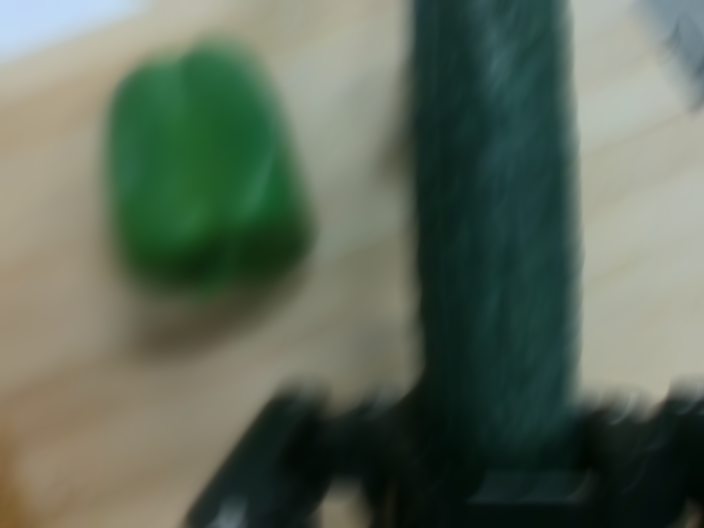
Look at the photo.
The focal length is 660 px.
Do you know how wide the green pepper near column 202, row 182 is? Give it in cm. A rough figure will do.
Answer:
6 cm
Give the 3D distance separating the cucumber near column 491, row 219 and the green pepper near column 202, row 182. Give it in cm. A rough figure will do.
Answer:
13 cm
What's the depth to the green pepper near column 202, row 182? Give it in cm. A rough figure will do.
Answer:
22 cm
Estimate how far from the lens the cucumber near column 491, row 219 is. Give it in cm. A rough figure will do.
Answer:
12 cm
